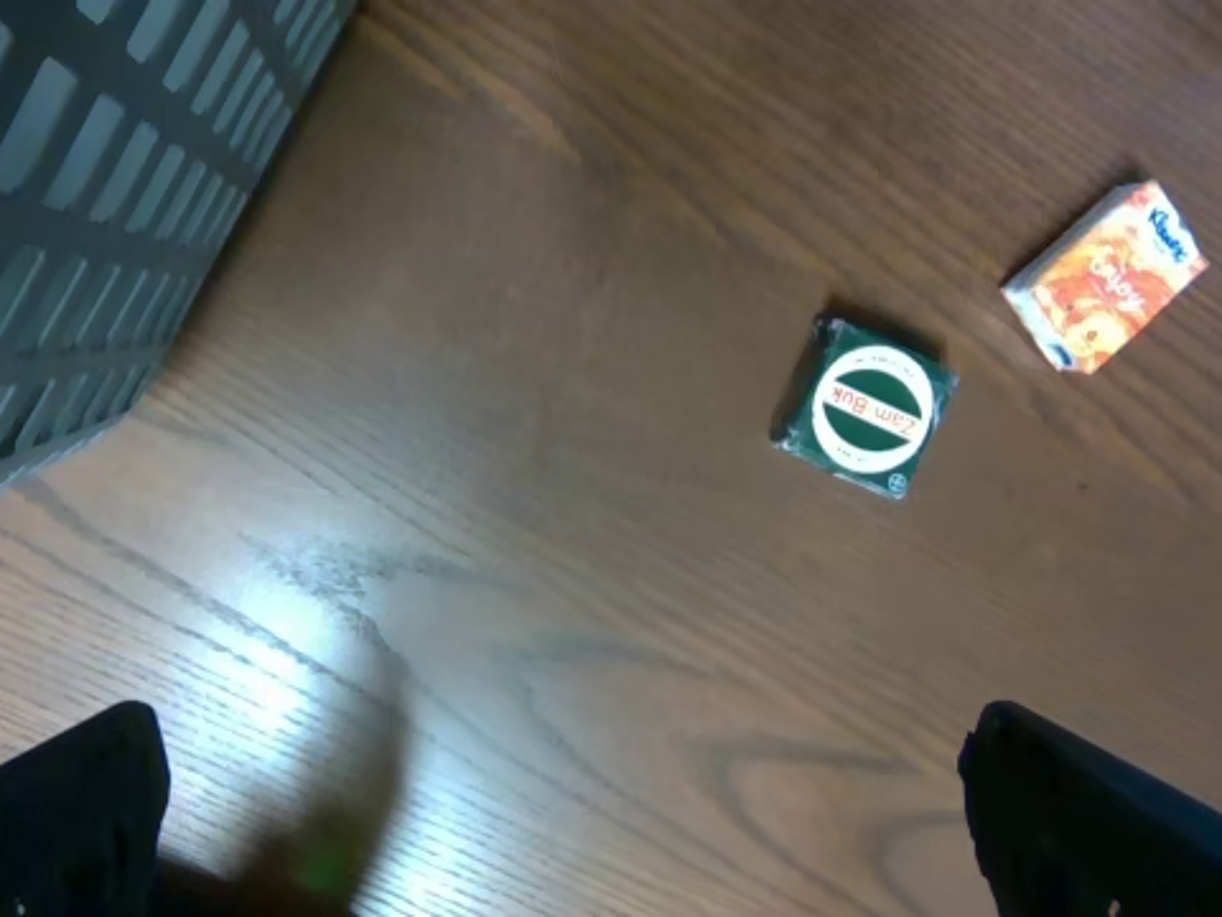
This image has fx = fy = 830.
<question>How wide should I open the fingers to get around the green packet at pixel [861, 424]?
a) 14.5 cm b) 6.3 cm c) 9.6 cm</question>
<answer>b</answer>
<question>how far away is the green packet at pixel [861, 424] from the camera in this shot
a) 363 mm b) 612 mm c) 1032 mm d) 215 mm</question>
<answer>a</answer>
